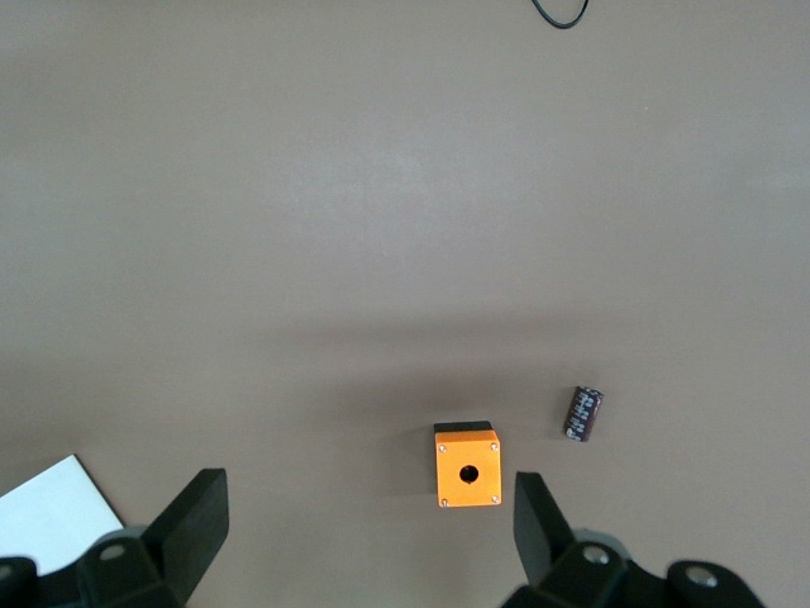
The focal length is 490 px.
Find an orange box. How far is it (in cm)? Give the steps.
Position in the image: (468, 446)
Edges: (466, 423), (469, 506)
Span in the image = sqrt((469 - 466)^2 + (506 - 423)^2) = 83 px
Physical span ≈ 9.6 cm
Distance = focal length * physical span / span in the image = 490 * 9.6 / 83 = 56.7 cm
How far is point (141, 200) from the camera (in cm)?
57.7
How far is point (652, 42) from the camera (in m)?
0.56
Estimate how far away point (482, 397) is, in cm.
61.2
